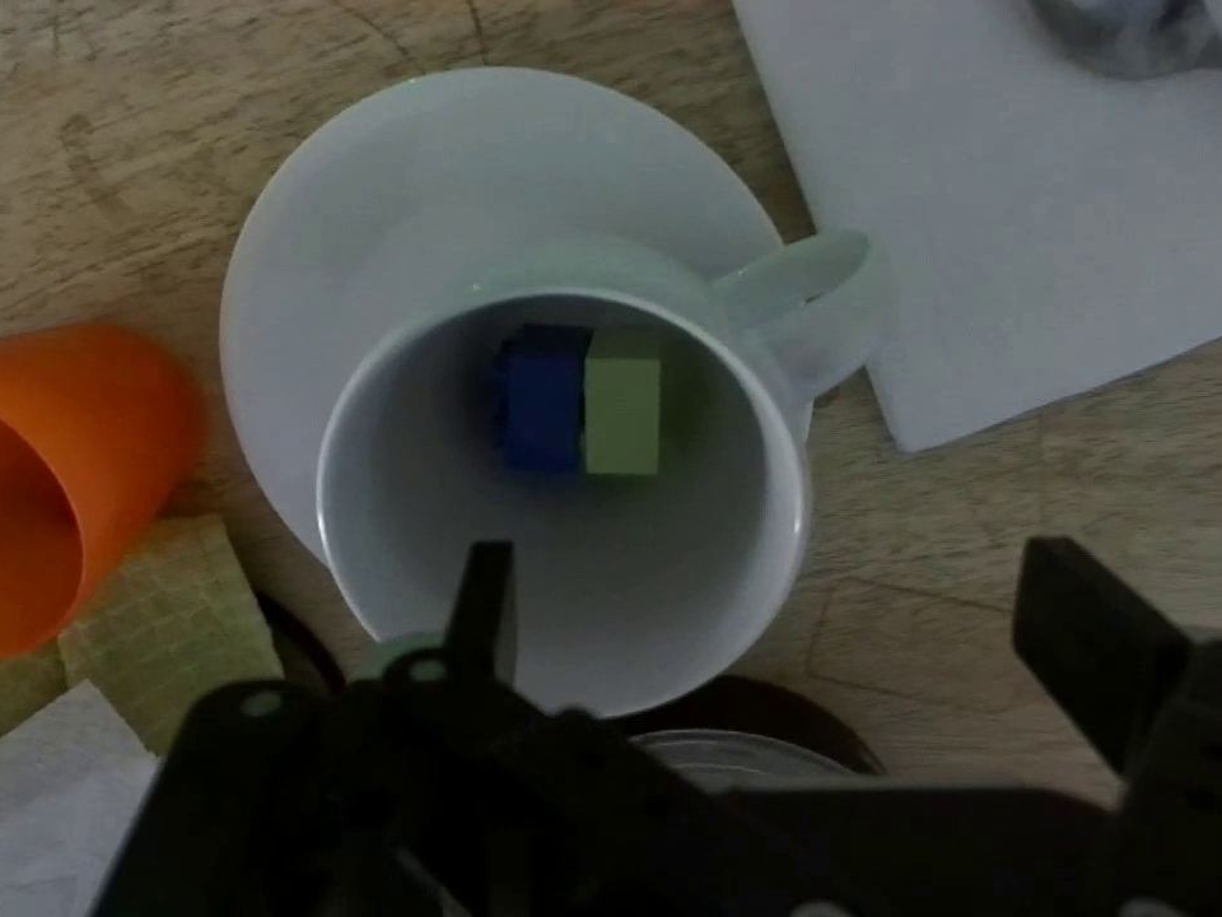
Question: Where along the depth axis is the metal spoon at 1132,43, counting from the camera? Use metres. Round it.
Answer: 0.22 metres.

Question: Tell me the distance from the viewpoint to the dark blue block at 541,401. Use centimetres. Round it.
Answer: 24 centimetres.

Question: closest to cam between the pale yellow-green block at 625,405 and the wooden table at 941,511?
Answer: The pale yellow-green block.

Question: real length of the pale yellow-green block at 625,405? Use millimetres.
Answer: 38 millimetres.

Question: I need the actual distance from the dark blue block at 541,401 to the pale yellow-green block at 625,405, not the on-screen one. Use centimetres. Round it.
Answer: 2 centimetres.

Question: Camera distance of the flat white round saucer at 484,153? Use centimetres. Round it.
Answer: 25 centimetres.

